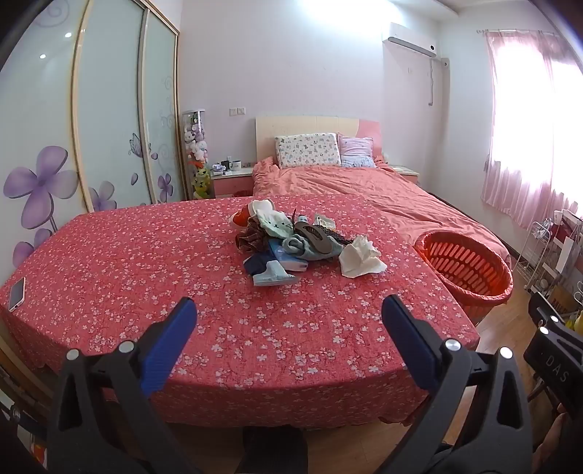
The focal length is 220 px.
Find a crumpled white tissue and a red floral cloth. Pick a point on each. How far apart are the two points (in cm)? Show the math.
Crumpled white tissue: pixel (359, 257), depth ≈ 34.7 cm
Red floral cloth: pixel (146, 262), depth ≈ 36.8 cm
Offset in the image plane ≈ 39.0 cm
Depth offset = 36.8 − 34.7 = 2.1 cm
Straight-line distance = √(offset in the image plane² + depth offset²) = √(39.0² + 2.1²) = 39.1 cm
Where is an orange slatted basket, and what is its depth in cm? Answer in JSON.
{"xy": [470, 269], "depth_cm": 47.1}
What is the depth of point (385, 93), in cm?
214.9
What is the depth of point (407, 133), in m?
2.431
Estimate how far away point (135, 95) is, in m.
1.111
